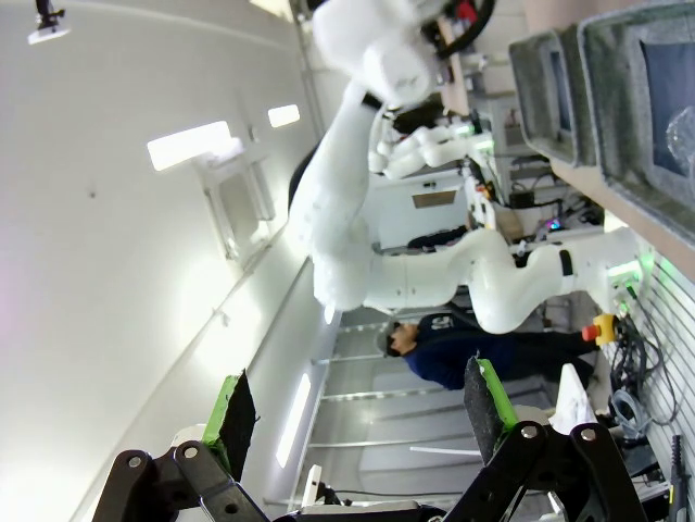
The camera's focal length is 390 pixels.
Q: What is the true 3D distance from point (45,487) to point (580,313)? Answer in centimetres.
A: Just about 355.9 cm.
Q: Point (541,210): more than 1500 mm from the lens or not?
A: yes
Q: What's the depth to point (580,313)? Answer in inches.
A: I'd say 108.8 in.
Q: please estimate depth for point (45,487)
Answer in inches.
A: I'd estimate 42.8 in.
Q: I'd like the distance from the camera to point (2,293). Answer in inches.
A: Roughly 44.0 in from the viewpoint.
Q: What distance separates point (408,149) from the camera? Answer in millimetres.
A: Maybe 2233 mm.
